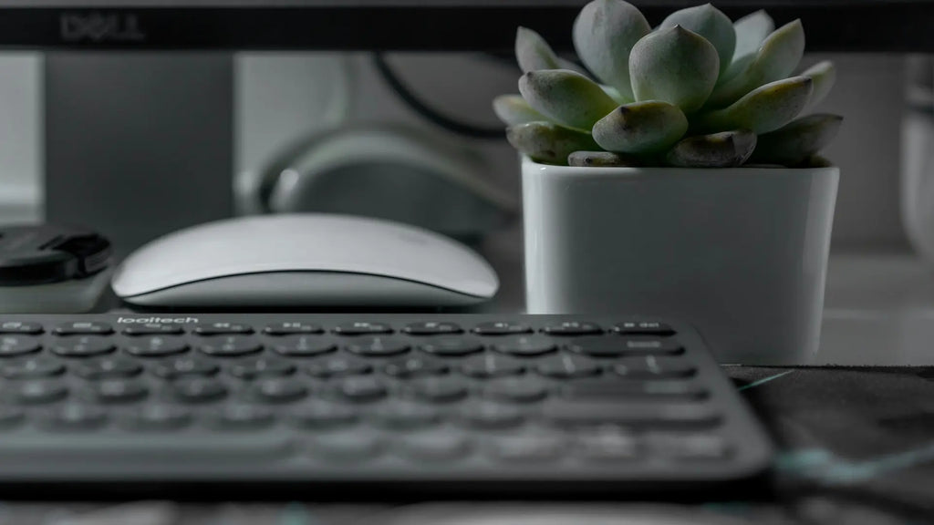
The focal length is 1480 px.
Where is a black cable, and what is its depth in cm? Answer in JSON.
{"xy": [430, 110], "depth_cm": 66.1}
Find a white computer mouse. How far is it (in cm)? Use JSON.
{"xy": [305, 264], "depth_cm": 43.4}
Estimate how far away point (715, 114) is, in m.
0.408
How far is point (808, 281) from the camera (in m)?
0.418
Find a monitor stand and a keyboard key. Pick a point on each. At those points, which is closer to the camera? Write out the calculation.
Monitor stand: pixel (139, 141), depth ≈ 54.8 cm
Keyboard key: pixel (625, 345), depth ≈ 37.1 cm
Comparison: 37.1 < 54.8
Closer: keyboard key
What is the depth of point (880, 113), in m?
0.654
